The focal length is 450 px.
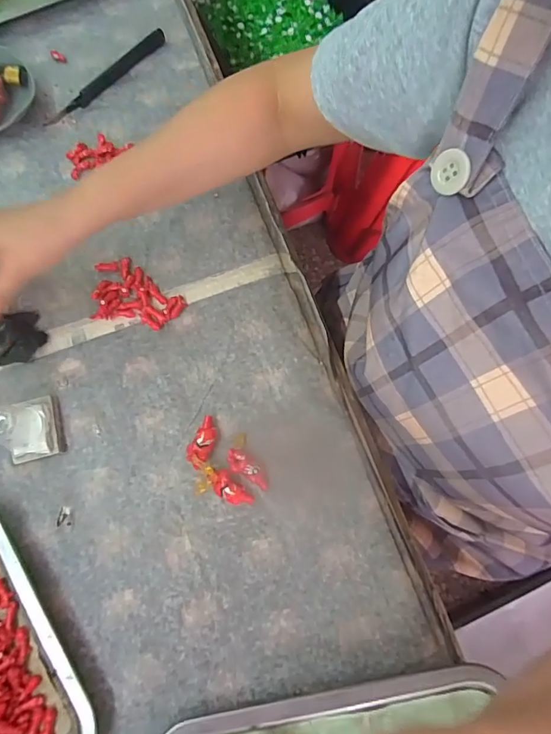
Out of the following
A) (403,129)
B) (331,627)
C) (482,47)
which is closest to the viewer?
(482,47)

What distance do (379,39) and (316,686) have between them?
43.8cm

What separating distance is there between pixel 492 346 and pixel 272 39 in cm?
75.7

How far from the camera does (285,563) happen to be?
0.367m

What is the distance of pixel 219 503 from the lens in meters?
0.372

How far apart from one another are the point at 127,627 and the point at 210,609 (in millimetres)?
64

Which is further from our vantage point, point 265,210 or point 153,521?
point 265,210

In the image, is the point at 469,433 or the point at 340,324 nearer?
the point at 469,433

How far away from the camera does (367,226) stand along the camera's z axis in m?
1.081

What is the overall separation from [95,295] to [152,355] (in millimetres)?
79

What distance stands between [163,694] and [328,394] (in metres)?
0.256

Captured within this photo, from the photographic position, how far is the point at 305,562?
0.367 meters

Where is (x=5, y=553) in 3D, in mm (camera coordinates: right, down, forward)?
(-206, 138, 337)

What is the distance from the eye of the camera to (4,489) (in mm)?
361

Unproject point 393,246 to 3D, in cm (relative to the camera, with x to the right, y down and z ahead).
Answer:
(7.9, -8.5, 31.0)

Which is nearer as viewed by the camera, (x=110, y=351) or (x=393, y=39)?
(x=393, y=39)

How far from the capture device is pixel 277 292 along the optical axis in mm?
413

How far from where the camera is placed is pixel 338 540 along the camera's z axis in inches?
14.71

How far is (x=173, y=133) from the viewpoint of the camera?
31.3 centimetres

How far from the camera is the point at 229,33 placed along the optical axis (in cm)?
74.4

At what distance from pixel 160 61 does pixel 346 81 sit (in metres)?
0.288

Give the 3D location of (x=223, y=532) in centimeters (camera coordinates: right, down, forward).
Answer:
(-4.4, 12.9, 36.8)

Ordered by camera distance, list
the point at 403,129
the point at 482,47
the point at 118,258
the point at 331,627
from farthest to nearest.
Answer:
1. the point at 118,258
2. the point at 331,627
3. the point at 403,129
4. the point at 482,47
